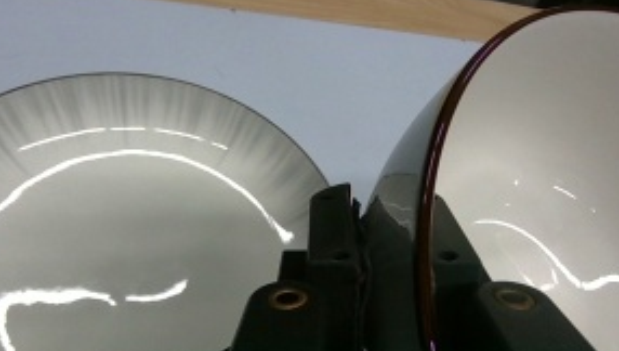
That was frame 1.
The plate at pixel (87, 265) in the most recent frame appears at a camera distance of 20.1 cm.
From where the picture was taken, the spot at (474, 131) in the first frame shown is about 15.0 cm away.
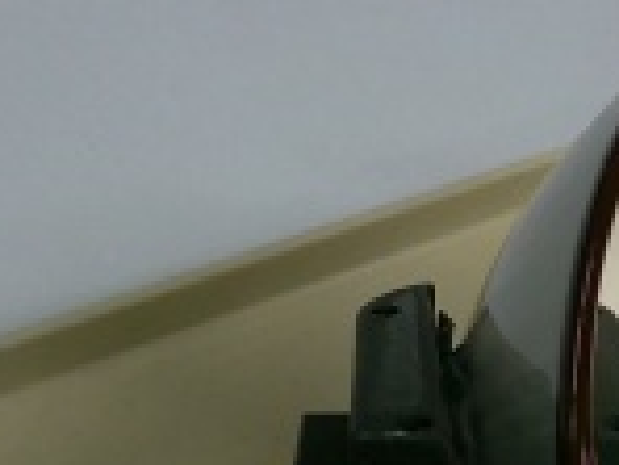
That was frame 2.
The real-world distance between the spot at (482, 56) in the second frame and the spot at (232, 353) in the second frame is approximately 12.9 cm.
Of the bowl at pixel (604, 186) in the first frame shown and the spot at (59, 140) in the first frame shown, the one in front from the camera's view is the bowl at pixel (604, 186) in the first frame shown.
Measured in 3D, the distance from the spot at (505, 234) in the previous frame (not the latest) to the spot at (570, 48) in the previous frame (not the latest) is 6.8 cm.
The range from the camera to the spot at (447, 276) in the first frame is 7.7 cm.
